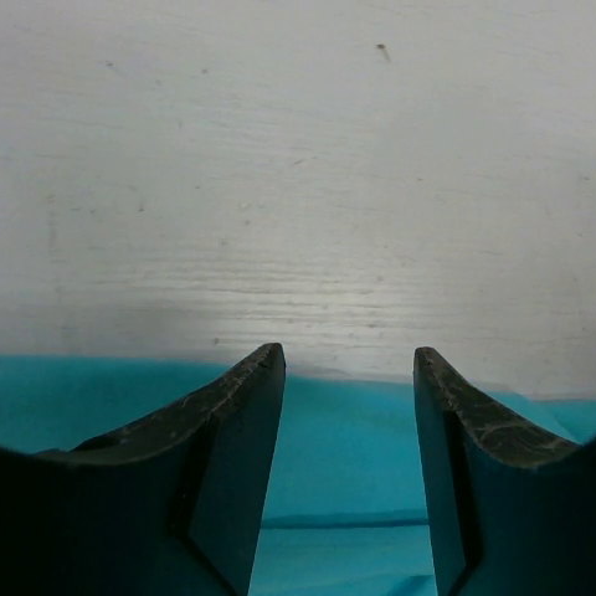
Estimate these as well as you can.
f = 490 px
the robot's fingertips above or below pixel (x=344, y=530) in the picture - above
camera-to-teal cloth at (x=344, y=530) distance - 8.7 inches
